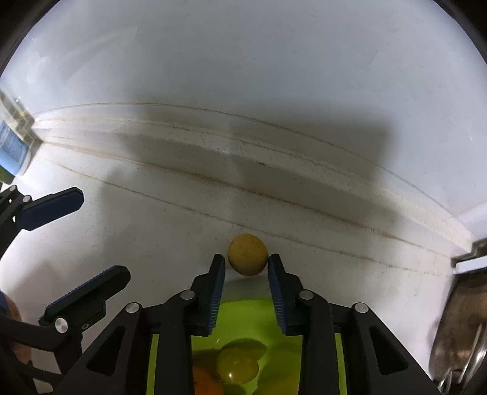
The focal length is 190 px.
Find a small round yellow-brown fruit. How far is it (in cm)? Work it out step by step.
Pixel: (248, 254)
Endpoints: (229, 243), (265, 266)
Apparent span = √((265 − 229)² + (266 − 243)²) = 43 px
Actual span ≈ 2.6 cm
Distance from the camera = focal length × actual span ÷ apparent span = 190 × 2.6 ÷ 43 = 11.5 cm
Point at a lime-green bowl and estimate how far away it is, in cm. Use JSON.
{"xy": [243, 313], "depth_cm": 10.1}
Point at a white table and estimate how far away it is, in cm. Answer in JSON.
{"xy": [170, 237], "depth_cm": 13.2}
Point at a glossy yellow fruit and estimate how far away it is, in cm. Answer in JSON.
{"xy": [237, 364], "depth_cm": 8.6}
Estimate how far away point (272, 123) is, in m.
0.094
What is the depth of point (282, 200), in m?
0.145
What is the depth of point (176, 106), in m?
0.096
